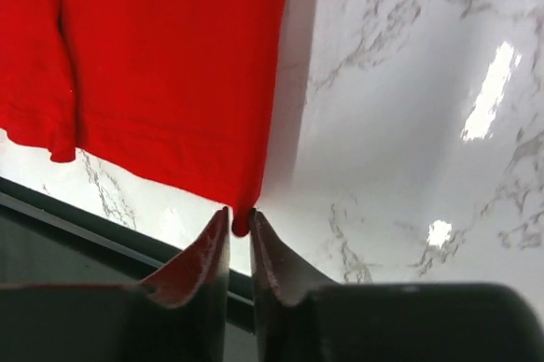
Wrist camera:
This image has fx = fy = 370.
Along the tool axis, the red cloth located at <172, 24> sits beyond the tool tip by 6 centimeters.
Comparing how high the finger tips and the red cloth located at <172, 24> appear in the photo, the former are lower.
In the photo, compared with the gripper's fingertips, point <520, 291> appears lower.
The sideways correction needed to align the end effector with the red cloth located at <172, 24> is 3 centimeters to the left.
